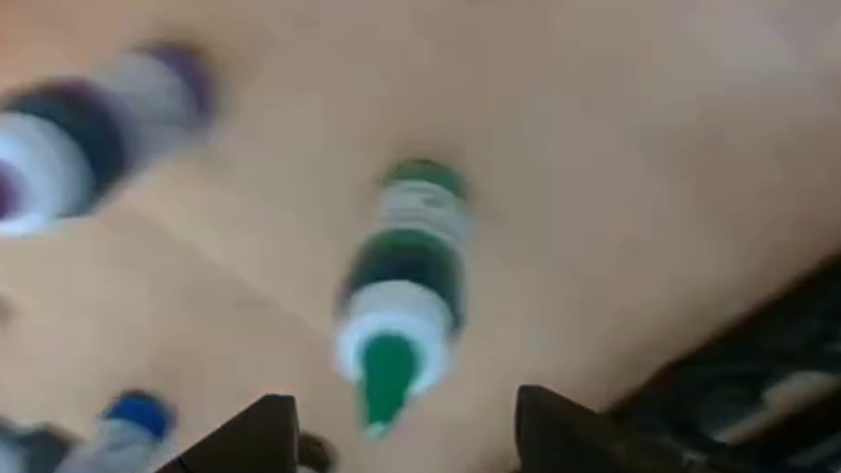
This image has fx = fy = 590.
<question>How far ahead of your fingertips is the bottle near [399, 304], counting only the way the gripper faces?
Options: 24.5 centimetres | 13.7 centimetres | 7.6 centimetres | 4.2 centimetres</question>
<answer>4.2 centimetres</answer>
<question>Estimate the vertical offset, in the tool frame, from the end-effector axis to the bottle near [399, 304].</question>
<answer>0.5 centimetres up</answer>
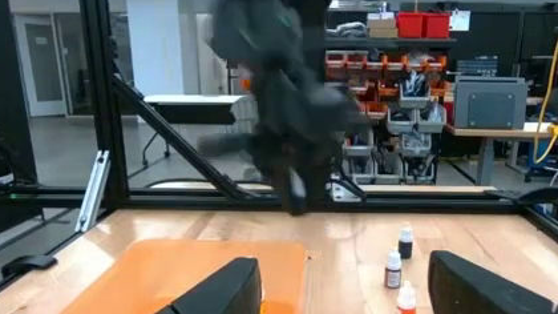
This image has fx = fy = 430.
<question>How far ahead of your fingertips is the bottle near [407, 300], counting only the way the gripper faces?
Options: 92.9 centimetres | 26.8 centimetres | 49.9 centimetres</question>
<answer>26.8 centimetres</answer>
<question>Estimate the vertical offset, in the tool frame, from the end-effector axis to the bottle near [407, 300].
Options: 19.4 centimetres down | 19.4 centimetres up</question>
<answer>19.4 centimetres down</answer>
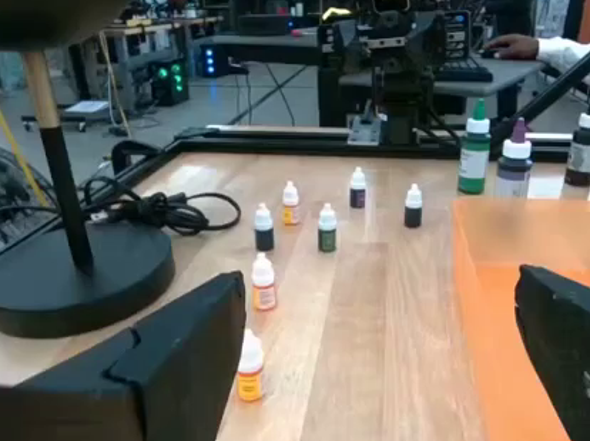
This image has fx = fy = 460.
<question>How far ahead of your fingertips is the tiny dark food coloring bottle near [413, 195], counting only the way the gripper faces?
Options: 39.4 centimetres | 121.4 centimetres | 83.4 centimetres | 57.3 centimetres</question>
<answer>39.4 centimetres</answer>
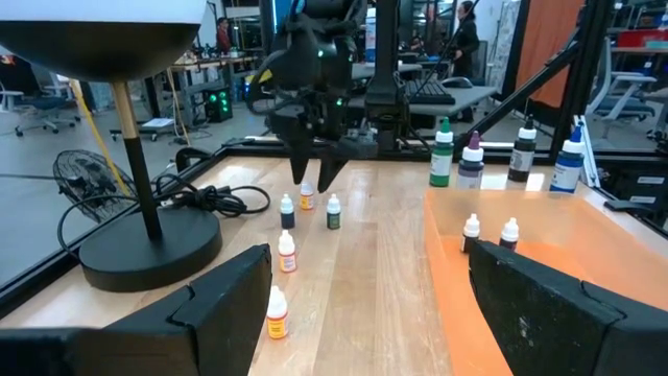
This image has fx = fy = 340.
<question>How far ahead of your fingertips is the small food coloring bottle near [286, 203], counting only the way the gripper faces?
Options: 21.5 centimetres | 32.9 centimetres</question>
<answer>32.9 centimetres</answer>
